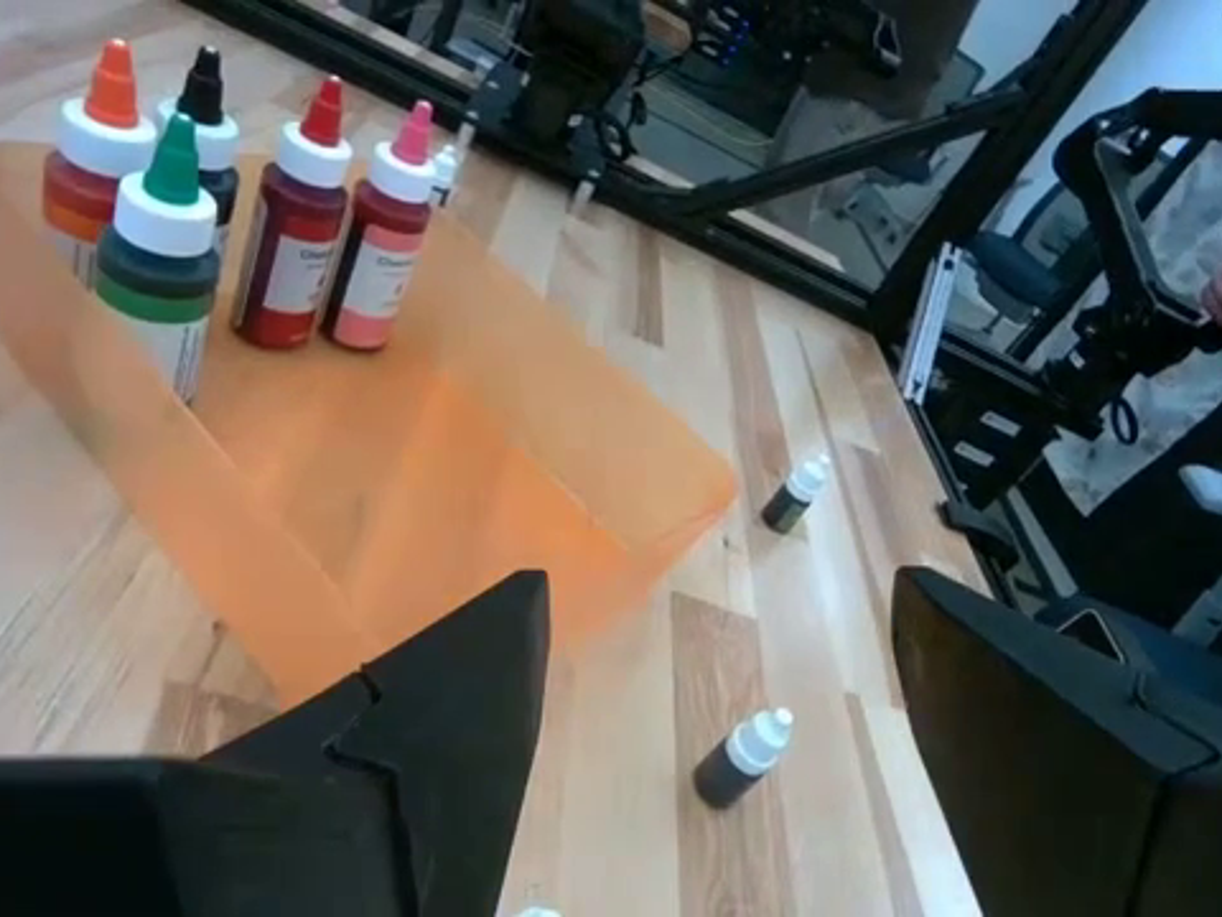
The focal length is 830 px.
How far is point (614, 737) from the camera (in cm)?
31.0
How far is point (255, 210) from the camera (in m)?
0.354
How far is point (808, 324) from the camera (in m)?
0.760
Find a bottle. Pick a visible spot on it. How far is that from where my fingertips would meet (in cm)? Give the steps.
Where the fingertips would meet: pixel (728, 611), depth ≈ 11.0 cm
Bottle: pixel (294, 225), depth ≈ 34.4 cm
Forward = object depth − fingertip depth = 34.4 − 11.0 = 23.4 cm
Right of the fingertips ≈ -16.1 cm
Down from the fingertips ≈ -12.0 cm
Straight-line distance = √(forward² + right² + down²) = √(23.4² + (-16.1)² + (-12.0)²) = 30.8 cm
